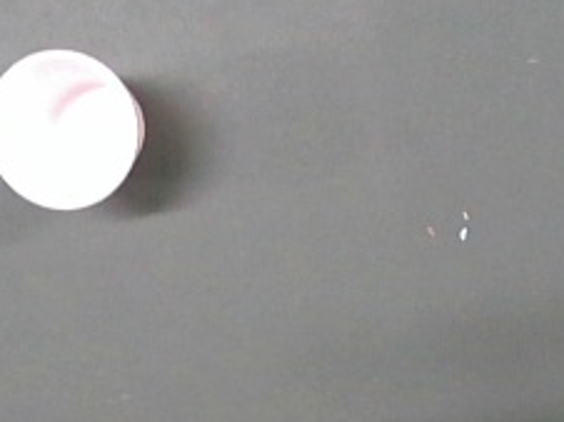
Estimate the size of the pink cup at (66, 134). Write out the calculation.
True size: about 7.9 cm
Edge pixels: (4, 73), (119, 187)
Size in the image = sqrt((119 - 4)^2 + (187 - 73)^2) = 162 px
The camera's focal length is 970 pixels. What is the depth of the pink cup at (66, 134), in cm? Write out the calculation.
Distance from the camera = focal length * true size / size in the image = 970 * 7.9 / 162 = 47.3 cm
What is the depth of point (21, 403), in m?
0.592
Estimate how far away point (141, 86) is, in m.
0.551
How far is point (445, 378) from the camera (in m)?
0.587
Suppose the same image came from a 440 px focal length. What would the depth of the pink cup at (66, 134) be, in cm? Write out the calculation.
Distance from the camera = focal length * true size / size in the image = 440 * 7.9 / 162 = 21.5 cm
